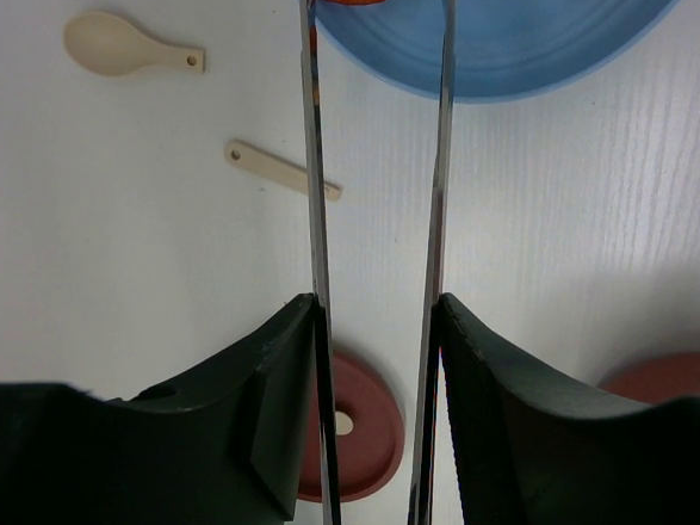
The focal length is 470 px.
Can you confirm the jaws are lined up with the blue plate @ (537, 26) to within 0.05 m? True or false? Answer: False
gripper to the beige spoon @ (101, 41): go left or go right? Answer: Left
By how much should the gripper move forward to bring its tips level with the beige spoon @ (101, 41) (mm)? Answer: About 166 mm
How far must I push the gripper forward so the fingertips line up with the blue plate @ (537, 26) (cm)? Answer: About 14 cm
